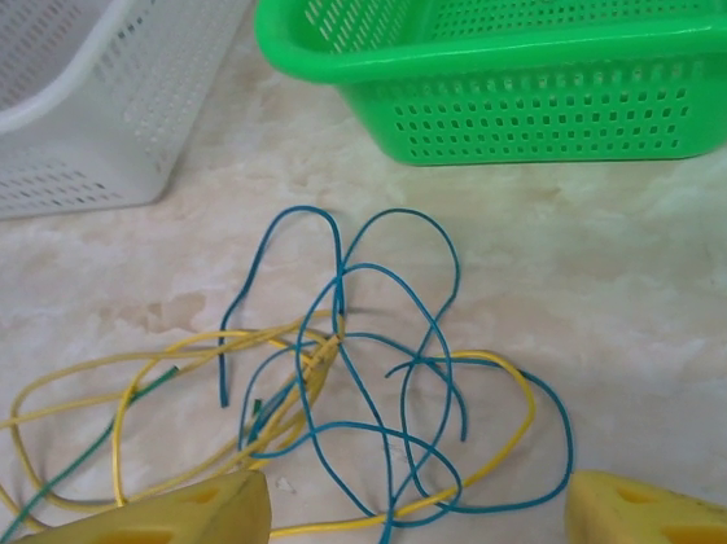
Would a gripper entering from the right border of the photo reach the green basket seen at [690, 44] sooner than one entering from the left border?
Yes
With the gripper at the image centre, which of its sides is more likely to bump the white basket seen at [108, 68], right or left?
Left
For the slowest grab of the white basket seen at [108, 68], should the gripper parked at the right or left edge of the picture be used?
Right
